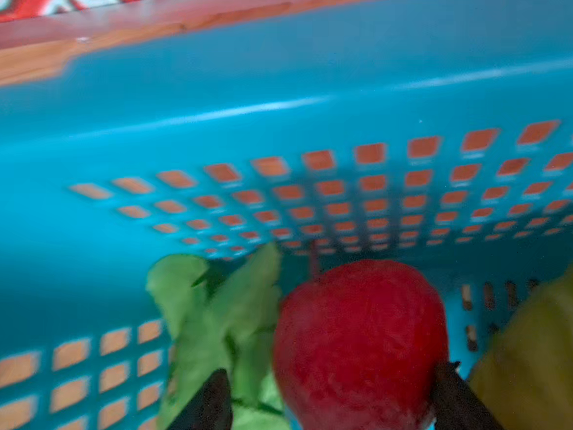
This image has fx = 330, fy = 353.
* **the point at <122, 389> distance from lens:** 12.7 centimetres
* **deeper object, the point at <381, 61> vs the point at <230, 187>:** the point at <230, 187>
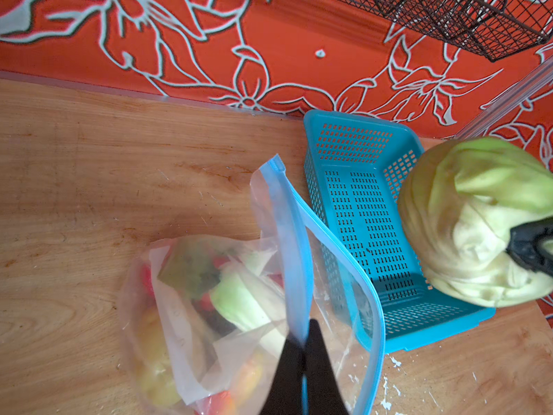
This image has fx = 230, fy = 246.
* **the point at <423, 233> distance from lens:** 14.1 centimetres
* **deeper object, the point at <51, 159> vs the point at <511, 218>:** the point at <51, 159>
